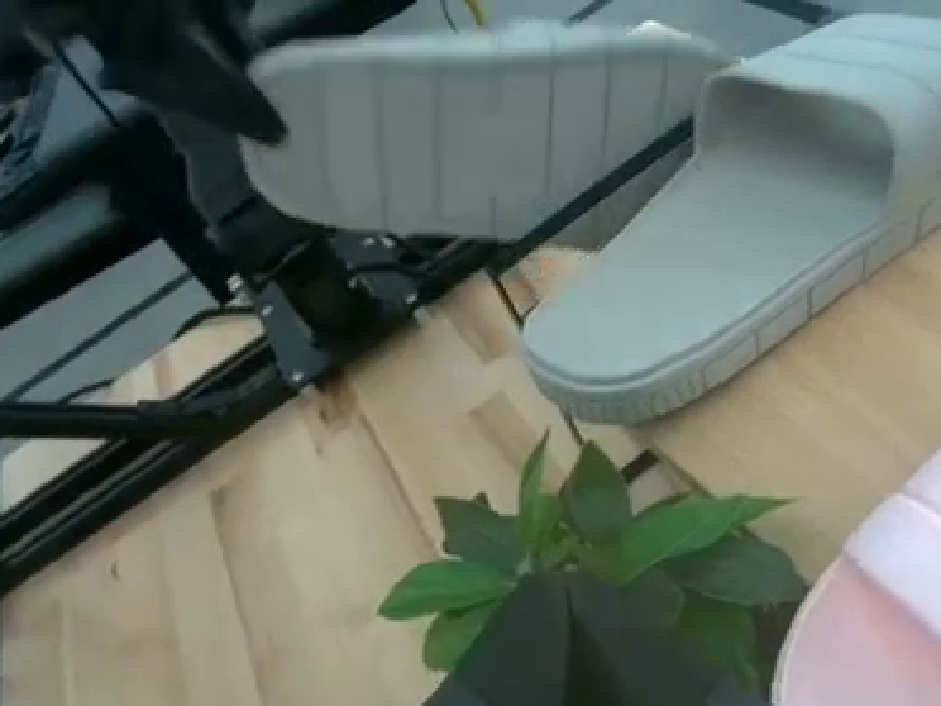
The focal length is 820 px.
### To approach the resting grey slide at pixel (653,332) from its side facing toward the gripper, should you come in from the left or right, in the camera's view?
Left.

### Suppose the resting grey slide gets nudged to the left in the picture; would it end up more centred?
Yes.

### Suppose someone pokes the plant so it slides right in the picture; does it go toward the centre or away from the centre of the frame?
Away from the centre.

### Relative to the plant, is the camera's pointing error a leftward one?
Yes.

